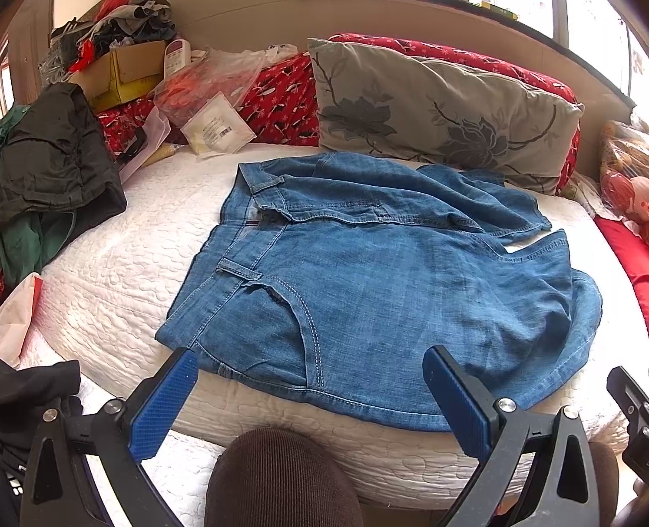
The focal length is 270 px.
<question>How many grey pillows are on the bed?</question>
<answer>There is one grey pillow on the bed.</answer>
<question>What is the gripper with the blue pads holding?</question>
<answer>Nothing, its jaws are open.</answer>
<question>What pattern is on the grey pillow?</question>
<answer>It has a dark flower and branch pattern.</answer>
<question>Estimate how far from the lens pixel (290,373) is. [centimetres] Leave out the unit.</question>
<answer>21.8</answer>
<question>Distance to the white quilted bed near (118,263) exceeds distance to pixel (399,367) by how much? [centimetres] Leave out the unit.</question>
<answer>9.3</answer>
